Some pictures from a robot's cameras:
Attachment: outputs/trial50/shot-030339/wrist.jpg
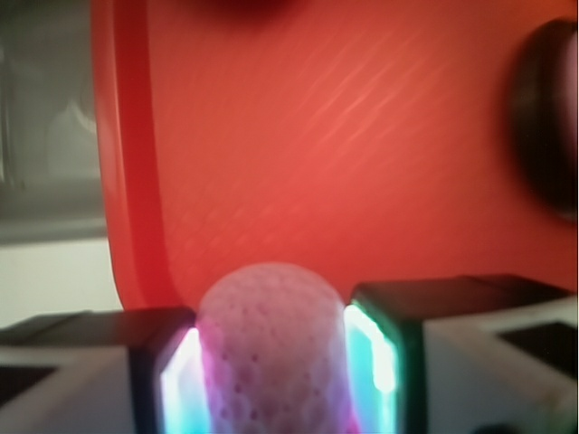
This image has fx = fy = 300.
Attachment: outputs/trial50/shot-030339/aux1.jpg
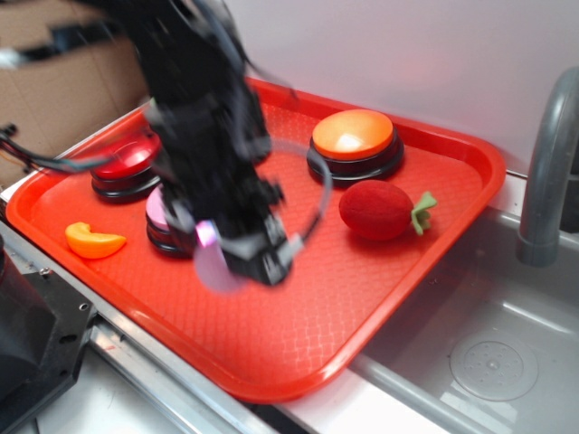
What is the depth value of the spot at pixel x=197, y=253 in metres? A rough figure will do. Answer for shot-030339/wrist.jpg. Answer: 0.13 m
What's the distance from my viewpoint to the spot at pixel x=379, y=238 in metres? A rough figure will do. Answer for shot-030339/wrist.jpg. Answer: 0.12 m
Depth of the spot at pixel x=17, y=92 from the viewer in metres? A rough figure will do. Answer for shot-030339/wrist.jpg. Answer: 0.14 m
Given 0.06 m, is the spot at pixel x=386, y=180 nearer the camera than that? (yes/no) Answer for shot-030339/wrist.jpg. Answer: No
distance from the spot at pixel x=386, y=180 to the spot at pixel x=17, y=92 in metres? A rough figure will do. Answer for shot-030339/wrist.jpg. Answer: 0.19 m
